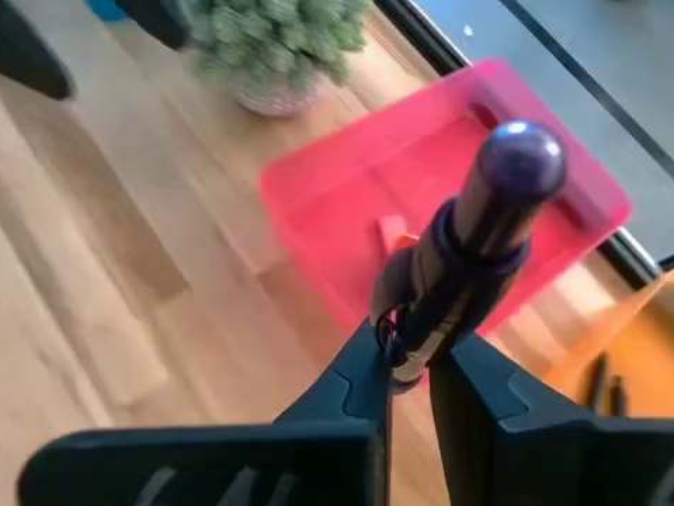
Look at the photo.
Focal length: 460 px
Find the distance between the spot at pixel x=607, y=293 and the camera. About 40.0 centimeters.
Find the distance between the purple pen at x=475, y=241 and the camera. About 5.8 centimeters.
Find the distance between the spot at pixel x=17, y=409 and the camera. About 30.9 centimeters.
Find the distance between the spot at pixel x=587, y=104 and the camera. About 174.2 centimeters.
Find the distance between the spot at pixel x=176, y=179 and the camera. About 38.7 centimeters.
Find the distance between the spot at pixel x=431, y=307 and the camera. About 7.0 centimeters.
